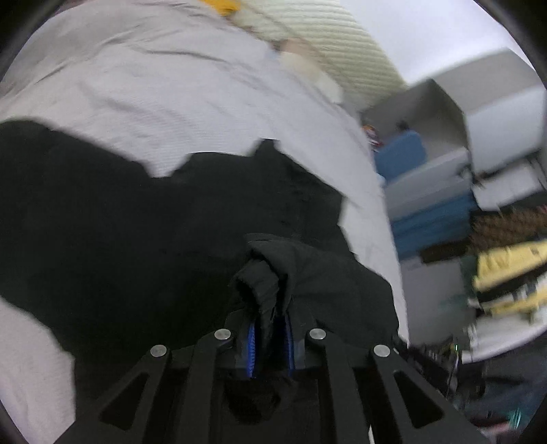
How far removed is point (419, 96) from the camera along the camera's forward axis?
3.329 ft

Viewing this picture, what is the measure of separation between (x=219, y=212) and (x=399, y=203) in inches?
75.36

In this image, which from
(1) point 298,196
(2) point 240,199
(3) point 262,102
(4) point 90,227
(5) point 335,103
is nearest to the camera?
(4) point 90,227

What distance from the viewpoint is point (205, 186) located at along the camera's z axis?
246 millimetres

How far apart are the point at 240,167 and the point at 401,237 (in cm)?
222.0

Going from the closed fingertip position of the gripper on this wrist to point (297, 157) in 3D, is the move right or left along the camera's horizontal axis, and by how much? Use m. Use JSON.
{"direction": "right", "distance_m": 0.071}

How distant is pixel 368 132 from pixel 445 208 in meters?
1.16

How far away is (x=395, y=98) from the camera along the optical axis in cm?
110.1

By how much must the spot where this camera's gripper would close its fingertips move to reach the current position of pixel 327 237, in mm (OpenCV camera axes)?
(106, -37, 258)

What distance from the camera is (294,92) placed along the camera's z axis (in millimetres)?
679

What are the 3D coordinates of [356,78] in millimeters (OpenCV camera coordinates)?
(565, -1060, 1002)

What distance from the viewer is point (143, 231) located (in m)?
0.18

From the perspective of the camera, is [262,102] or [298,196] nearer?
[298,196]

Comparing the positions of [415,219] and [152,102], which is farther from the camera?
[415,219]

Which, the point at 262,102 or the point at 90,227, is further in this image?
the point at 262,102

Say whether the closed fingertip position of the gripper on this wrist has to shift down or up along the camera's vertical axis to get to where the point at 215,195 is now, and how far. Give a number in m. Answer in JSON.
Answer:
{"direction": "up", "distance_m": 0.089}

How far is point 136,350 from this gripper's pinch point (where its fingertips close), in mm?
145

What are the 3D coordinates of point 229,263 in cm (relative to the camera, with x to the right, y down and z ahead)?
(-4.9, 2.8, 24.2)

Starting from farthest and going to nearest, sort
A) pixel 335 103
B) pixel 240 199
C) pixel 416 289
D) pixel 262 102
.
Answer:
pixel 416 289, pixel 335 103, pixel 262 102, pixel 240 199

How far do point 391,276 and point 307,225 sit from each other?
0.61 metres

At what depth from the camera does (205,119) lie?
0.36m

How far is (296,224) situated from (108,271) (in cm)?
28.4

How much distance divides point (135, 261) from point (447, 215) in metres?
2.38

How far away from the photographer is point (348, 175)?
2.415 ft

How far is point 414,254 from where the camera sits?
5.974ft

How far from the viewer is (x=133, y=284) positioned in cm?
16.5

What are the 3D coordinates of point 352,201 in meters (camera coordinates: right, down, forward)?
(0.283, -0.130, 0.683)
